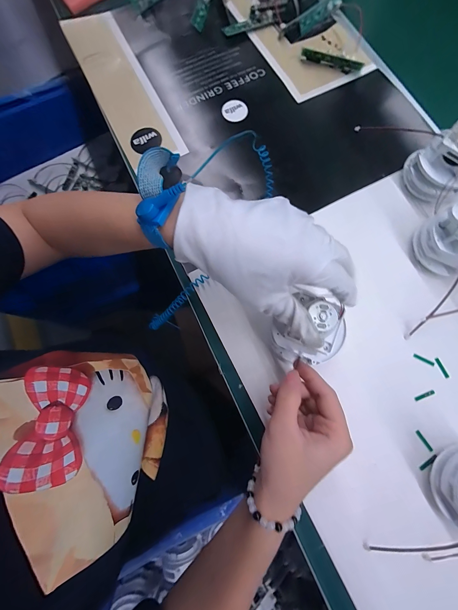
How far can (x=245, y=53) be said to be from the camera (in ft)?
1.221

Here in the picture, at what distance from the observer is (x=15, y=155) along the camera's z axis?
0.711 metres

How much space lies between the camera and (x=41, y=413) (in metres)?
0.203

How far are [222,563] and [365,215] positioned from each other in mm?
376

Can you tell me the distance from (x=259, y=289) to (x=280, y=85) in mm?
342

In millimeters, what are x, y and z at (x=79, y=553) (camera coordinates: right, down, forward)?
(-105, 176, 181)

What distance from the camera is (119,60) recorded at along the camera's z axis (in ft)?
1.242

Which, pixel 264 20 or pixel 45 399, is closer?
pixel 45 399

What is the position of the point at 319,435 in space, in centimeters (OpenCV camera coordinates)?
(6.8, 9.9, 19.5)

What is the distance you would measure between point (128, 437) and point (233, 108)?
16.72 inches

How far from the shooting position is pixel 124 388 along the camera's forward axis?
0.278 metres

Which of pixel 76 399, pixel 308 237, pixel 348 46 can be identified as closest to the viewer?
pixel 308 237

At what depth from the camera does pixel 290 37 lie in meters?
0.383

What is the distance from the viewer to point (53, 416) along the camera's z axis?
0.690 ft

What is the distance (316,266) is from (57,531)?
0.264m

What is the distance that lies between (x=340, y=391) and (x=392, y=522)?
12.7 centimetres

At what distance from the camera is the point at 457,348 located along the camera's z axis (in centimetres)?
27.0

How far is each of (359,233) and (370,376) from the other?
0.165 m

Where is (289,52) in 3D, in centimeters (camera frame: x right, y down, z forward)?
(8.9, -37.2, 38.0)

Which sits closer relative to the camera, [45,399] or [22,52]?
[45,399]

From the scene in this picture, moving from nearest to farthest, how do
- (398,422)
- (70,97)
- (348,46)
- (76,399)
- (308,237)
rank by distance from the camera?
(308,237)
(76,399)
(398,422)
(348,46)
(70,97)

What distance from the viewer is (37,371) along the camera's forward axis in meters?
0.212
